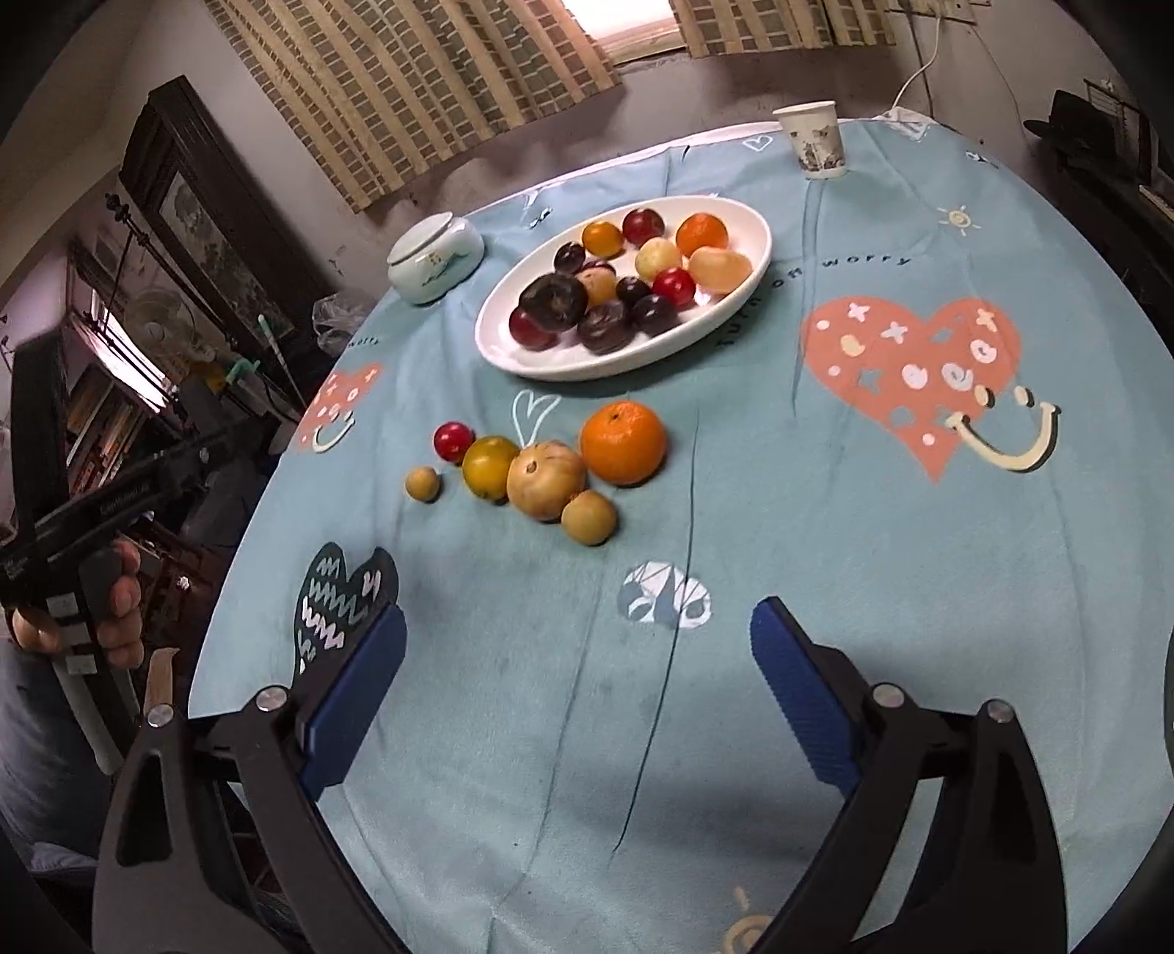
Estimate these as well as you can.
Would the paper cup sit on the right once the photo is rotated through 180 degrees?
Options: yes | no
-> no
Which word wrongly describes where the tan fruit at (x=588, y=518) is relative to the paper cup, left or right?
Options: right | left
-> right
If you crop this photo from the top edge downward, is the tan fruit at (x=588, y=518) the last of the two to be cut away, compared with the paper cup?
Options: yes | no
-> yes
